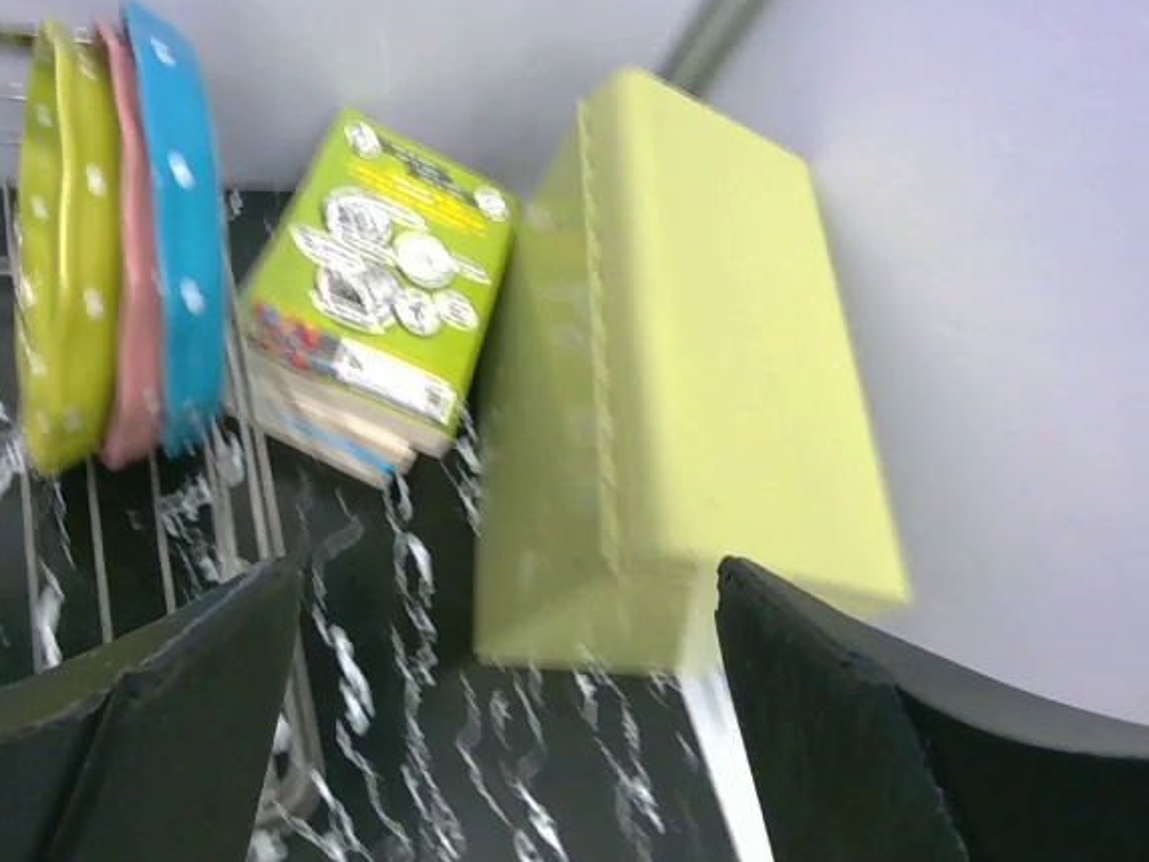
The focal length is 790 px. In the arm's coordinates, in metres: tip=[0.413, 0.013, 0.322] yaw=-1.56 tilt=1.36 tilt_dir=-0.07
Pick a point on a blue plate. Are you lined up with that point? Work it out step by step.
Blue plate: at (172, 93)
Going straight down, the gripper lands at: (303, 765)
Offset right in the image: about -0.099 m
Offset up in the image: about 0.211 m
Image right, in the arm's axes = (cos(yaw), sin(yaw)) = (cos(-1.56), sin(-1.56)) = (0.011, -1.000)
Image up, in the arm's axes = (-sin(yaw), cos(yaw)) = (1.000, 0.011)
Move = offset right * image right + offset up * image up = -0.099 * (0.011, -1.000) + 0.211 * (1.000, 0.011) = (0.210, 0.101) m
New position = tip + move = (0.413, 0.013) + (0.210, 0.101) = (0.623, 0.114) m
Length of the move = sqrt(0.210^2 + 0.101^2) = 0.233 m
Lined up (within 0.02 m)? 0.233 >= 0.02, so no
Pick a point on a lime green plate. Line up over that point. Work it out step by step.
Lime green plate: at (69, 164)
Going straight down, the gripper lands at: (303, 765)
Offset right in the image: about -0.127 m
Offset up in the image: about 0.175 m
Image right, in the arm's axes = (cos(yaw), sin(yaw)) = (cos(-1.56), sin(-1.56)) = (0.011, -1.000)
Image up, in the arm's axes = (-sin(yaw), cos(yaw)) = (1.000, 0.011)
Move = offset right * image right + offset up * image up = -0.127 * (0.011, -1.000) + 0.175 * (1.000, 0.011) = (0.174, 0.129) m
New position = tip + move = (0.413, 0.013) + (0.174, 0.129) = (0.587, 0.142) m
Length of the move = sqrt(0.174^2 + 0.129^2) = 0.217 m
Lined up before moving (within 0.02 m)? 0.217 >= 0.02, so no
